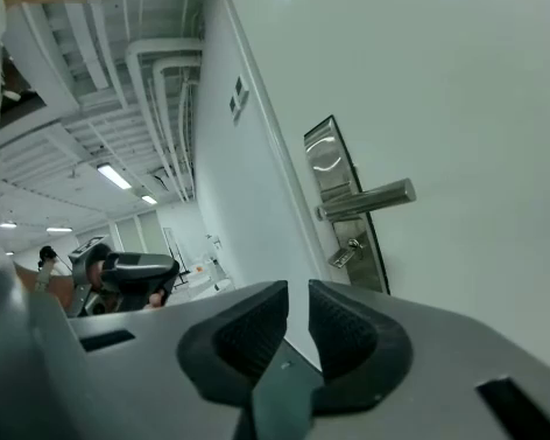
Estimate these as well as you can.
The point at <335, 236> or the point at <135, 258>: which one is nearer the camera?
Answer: the point at <135, 258>
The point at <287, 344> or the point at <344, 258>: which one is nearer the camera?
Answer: the point at <344, 258>
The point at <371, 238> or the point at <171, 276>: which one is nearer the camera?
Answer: the point at <171, 276>
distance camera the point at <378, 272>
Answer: 25.3 cm
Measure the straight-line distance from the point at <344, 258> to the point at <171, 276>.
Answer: 26.3 cm
